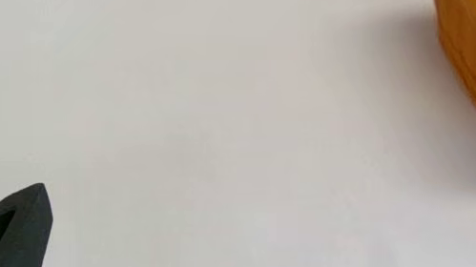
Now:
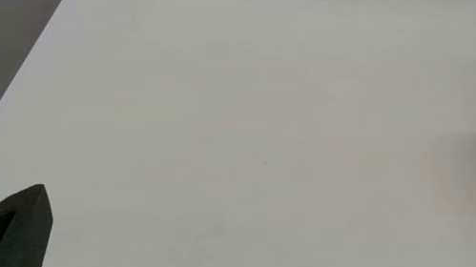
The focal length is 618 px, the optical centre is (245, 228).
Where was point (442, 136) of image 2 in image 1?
[334, 23]
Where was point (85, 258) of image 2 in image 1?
[1, 198]
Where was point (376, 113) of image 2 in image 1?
[268, 8]
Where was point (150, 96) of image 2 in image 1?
[37, 22]
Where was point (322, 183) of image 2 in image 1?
[223, 87]
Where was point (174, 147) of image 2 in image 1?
[70, 72]
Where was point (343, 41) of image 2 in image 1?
out of view
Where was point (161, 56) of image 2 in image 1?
out of view
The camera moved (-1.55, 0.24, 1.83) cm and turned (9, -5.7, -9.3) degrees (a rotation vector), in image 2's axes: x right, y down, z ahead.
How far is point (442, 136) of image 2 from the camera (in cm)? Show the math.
Match in image 1: (334, 23)
Lens distortion: small
Without the rotation = (334, 23) rotated by (-9, 5.7, 9.3) degrees = (417, 144)
Parallax in x = 417 − 442 = -25 px
Pixels from centre = 417 − 245 = 172 px
Depth = (focal length × move right − pixels from centre × move ahead) ÷ parallax = (618 × (-1.55) − 172 × 1.83) ÷ (-25) = (-957.9 − 314.76) ÷ (-25) = -1272.66 ÷ (-25) = 50.9 cm
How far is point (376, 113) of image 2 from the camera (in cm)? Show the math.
Match in image 1: (268, 8)
Lens distortion: small
Without the rotation = (268, 8) rotated by (-9, 5.7, 9.3) degrees = (354, 121)
Parallax in x = 354 − 376 = -22 px
Pixels from centre = 354 − 245 = 109 px
Depth = (focal length × move right − pixels from centre × move ahead) ÷ parallax = (618 × (-1.55) − 109 × 1.83) ÷ (-22) = (-957.9 − 199.47) ÷ (-22) = -1157.37 ÷ (-22) = 52.6 cm
